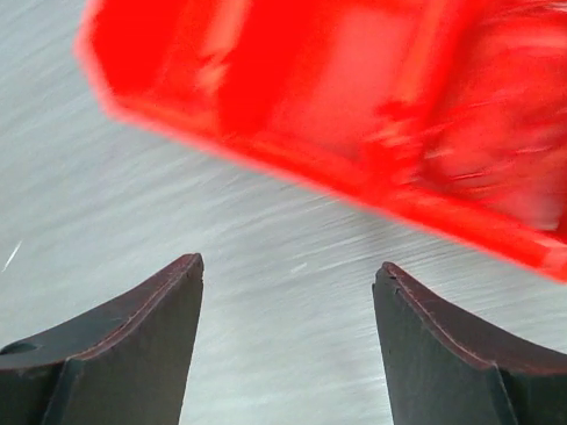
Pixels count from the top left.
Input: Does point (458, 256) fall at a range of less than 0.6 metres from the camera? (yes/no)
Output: yes
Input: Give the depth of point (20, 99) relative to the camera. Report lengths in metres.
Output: 0.467 metres
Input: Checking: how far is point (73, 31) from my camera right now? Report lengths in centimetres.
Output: 44.5 centimetres
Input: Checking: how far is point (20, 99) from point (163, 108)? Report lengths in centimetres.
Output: 22.0 centimetres
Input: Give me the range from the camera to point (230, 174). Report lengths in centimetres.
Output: 36.9 centimetres
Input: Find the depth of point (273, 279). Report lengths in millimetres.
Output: 349 millimetres
